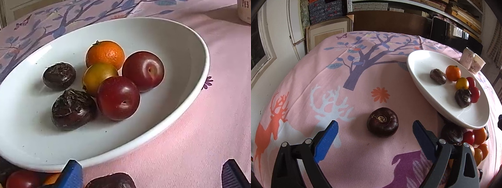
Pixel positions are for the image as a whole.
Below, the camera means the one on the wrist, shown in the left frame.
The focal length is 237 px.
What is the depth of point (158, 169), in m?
0.182
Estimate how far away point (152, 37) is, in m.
0.309
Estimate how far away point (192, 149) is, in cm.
18.9
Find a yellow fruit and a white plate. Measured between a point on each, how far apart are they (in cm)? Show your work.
Yellow fruit: at (98, 76), depth ≈ 22.5 cm
White plate: at (174, 40), depth ≈ 28.4 cm
Offset in the image plane ≈ 9.4 cm
Depth offset = 28.4 − 22.5 = 5.9 cm
Straight-line distance = √(offset in the image plane² + depth offset²) = √(9.4² + 5.9²) = 11.1 cm
